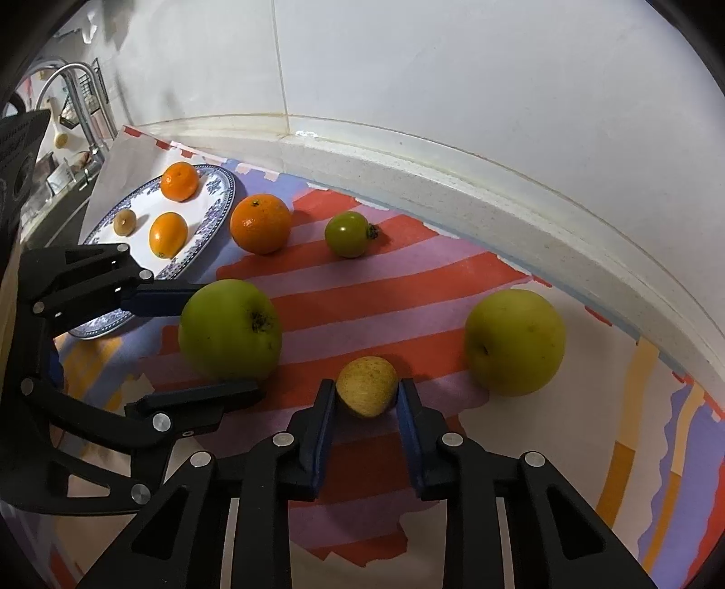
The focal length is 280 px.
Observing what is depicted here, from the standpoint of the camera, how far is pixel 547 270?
148 millimetres

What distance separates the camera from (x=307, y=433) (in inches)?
3.17

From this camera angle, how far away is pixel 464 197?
0.150 metres

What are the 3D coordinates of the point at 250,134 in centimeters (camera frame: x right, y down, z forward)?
(-10.8, -16.6, 20.6)

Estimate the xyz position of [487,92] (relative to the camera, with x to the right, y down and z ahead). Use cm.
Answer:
(6.4, -11.5, 10.3)

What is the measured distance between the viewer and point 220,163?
0.783ft

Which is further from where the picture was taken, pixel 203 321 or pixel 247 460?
pixel 203 321

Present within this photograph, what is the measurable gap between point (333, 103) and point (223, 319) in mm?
165

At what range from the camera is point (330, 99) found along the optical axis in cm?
15.5

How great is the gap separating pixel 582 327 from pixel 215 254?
0.833 feet

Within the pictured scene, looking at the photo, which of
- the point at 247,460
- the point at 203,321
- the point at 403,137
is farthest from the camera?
the point at 403,137

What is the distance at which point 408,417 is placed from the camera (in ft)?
0.291

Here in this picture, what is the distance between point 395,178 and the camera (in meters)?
0.168

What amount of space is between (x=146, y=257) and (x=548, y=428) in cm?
31.1

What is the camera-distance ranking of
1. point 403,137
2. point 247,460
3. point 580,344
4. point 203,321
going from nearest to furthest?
point 247,460
point 203,321
point 580,344
point 403,137

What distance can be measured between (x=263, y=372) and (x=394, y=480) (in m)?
0.075

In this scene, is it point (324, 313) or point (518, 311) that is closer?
point (518, 311)

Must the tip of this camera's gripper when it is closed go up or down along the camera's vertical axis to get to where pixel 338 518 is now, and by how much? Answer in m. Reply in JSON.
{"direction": "down", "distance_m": 0.054}

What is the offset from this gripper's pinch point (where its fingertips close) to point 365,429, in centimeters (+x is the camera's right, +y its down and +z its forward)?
(-0.2, 1.7, -0.9)

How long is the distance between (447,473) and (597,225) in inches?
6.20

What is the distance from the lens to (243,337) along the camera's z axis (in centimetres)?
10.4

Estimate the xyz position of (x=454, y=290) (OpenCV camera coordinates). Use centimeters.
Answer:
(5.2, -1.2, 15.8)

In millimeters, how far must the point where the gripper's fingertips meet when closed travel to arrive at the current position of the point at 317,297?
61

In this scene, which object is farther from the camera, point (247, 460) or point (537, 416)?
point (537, 416)

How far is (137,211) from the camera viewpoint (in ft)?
0.726

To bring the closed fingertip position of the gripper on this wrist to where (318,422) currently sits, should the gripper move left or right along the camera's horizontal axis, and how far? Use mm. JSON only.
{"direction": "left", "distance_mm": 17}

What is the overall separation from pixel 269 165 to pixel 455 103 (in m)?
0.172
